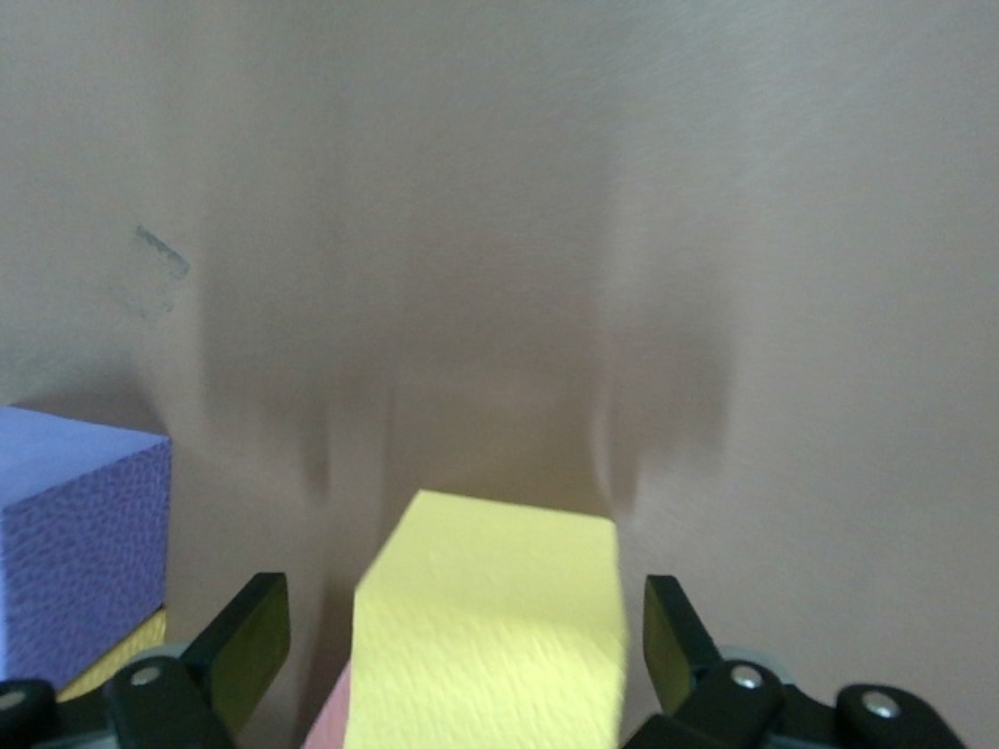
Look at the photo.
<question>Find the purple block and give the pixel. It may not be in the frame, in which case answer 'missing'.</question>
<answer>(78, 546)</answer>
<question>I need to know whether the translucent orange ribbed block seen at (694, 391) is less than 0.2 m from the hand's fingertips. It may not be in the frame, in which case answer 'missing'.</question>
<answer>missing</answer>
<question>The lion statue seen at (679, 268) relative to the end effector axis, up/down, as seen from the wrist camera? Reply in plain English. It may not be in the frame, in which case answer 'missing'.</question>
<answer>missing</answer>
